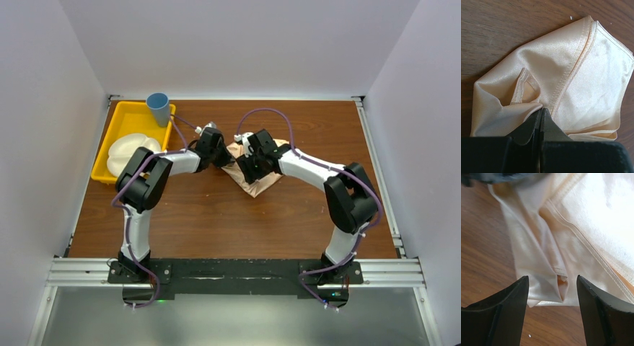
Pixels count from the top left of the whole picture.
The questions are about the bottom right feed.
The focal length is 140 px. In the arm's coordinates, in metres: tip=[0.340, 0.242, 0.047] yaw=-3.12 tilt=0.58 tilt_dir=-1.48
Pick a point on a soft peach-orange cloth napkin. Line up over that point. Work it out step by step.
Soft peach-orange cloth napkin: at (608, 220)
Going straight down, the gripper lands at: (553, 271)
Gap right in the image ≈ 0.063 m
Gap up in the image ≈ 0.060 m
Image right, in the arm's axes = (cos(yaw), sin(yaw)) = (cos(-3.12), sin(-3.12)) = (-1.000, -0.022)
Image up, in the arm's axes = (-sin(yaw), cos(yaw)) = (0.022, -1.000)
Move = gap right · image right + gap up · image up = 0.063 · (-1.000, -0.022) + 0.060 · (0.022, -1.000) = (-0.062, -0.061) m
Target = tip + move = (0.340, 0.242) + (-0.062, -0.061) = (0.278, 0.181) m
Distance to move = √((-0.062)² + (-0.061)²) = 0.087 m
Lined up to begin with (within 0.02 m)? 0.087 ≥ 0.02, so no
